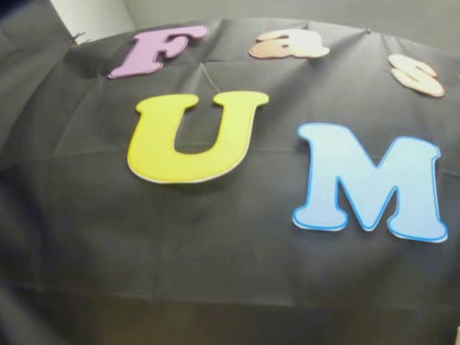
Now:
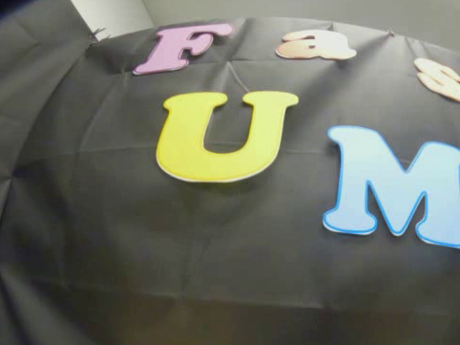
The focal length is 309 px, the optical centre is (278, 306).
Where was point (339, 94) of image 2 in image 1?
[310, 92]
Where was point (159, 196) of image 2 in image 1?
[131, 198]
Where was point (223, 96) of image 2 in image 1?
[195, 97]
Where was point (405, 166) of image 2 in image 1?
[376, 162]
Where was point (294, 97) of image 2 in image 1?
[264, 97]
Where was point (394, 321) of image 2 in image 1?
[368, 317]
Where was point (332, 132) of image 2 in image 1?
[302, 130]
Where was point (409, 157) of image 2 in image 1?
[381, 152]
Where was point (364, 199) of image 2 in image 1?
[334, 195]
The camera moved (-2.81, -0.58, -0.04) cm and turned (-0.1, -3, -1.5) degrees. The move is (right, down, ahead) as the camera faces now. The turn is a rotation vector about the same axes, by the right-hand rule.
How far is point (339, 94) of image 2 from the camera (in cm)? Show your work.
Same point in image 1: (310, 92)
Lens distortion: too large to triangulate
Depth ≈ 64.6 cm
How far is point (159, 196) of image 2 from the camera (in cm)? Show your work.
Same point in image 1: (131, 198)
Lens distortion: too large to triangulate
Depth ≈ 63.4 cm
